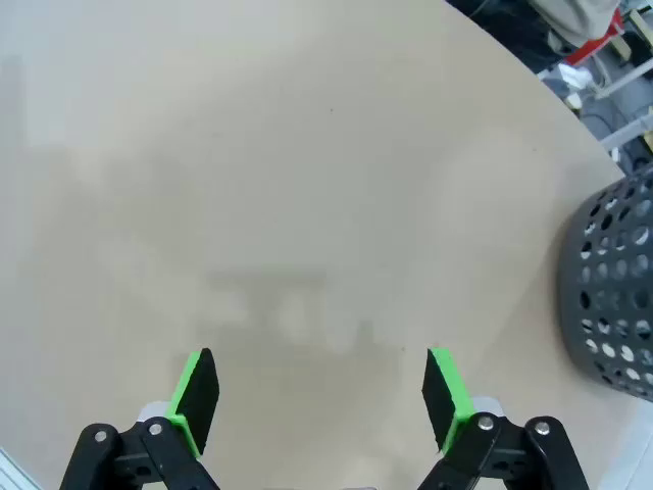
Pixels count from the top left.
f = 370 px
Tell me the distance between the point at [78, 335] and the dark perforated basket @ [612, 296]. -> ~0.388 m
Say how far the point at [374, 241] is from the point at [306, 348]. -> Estimated: 0.090 m.
How far is the point at [172, 251] from where the picture was taken? -> 0.238 m from the camera.
Between the point at [172, 251] and the point at [60, 182], what's the distance? -> 0.111 m or so.
What is the Euclidean distance between the point at [153, 35] and the point at [354, 380]? -> Looks like 0.322 m.
What's the camera depth reading for the point at [354, 380]? -> It's roughly 0.251 m from the lens.
what depth is the dark perforated basket @ [612, 296] at -> 0.215 m.
